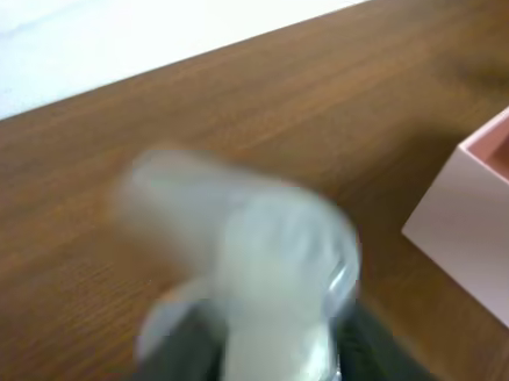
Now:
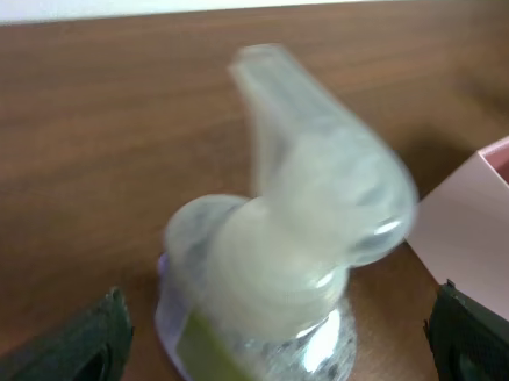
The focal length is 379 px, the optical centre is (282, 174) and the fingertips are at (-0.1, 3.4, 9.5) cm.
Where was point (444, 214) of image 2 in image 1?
[444, 209]
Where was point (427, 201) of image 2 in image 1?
[425, 200]
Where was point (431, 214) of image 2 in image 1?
[431, 212]
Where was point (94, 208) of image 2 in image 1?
[99, 281]
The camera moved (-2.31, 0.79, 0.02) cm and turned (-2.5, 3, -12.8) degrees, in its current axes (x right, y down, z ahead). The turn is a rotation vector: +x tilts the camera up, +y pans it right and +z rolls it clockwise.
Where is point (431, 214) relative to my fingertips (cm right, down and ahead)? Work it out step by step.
Same point in image 1: (431, 212)
Lens distortion: small
Without the rotation = (431, 212) rotated by (2.5, -3, 12.8) degrees = (398, 224)
Parallax in x = 398 − 431 = -33 px
Pixels from centre = 398 − 282 = 116 px
Depth = (focal length × move right − pixels from centre × move ahead) ÷ parallax = (379 × (-2.31) − 116 × 0.02) ÷ (-33) = (-875.49 − 2.32) ÷ (-33) = -877.81 ÷ (-33) = 26.6 cm
Right of the camera = (x − centre x) × depth ÷ focal length = (431 − 282) × 26.6 ÷ 379 = 10.5 cm
Down from the camera = (y − centre y) × depth ÷ focal length = (214 − 174) × 26.6 ÷ 379 = 2.8 cm
From the fingertips = (right, down, depth) − fingertips = (10.5, 2.8, 26.6) − (-0.1, 3.4, 9.5) = (10.6, -0.6, 17.1) cm
Would the fingertips close on that exact spot? no
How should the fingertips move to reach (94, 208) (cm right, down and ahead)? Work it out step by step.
Same point in image 1: (99, 281)
Lens distortion: small
Without the rotation = (99, 281) rotated by (2.5, -3, 12.8) degrees = (58, 220)
Parallax in x = 58 − 94 = -36 px
Pixels from centre = 58 − 282 = -224 px
Depth = (focal length × move right − pixels from centre × move ahead) ÷ parallax = (379 × (-2.31) − (-224) × 0.02) ÷ (-36) = (-875.49 − (-4.48)) ÷ (-36) = -871.01 ÷ (-36) = 24.2 cm
Right of the camera = (x − centre x) × depth ÷ focal length = (94 − 282) × 24.2 ÷ 379 = -12.0 cm
Down from the camera = (y − centre y) × depth ÷ focal length = (208 − 174) × 24.2 ÷ 379 = 2.2 cm
From the fingertips = (right, down, depth) − fingertips = (-12.0, 2.2, 24.2) − (-0.1, 3.4, 9.5) = (-11.9, -1.2, 14.7) cm
Would the fingertips close on that exact spot? no
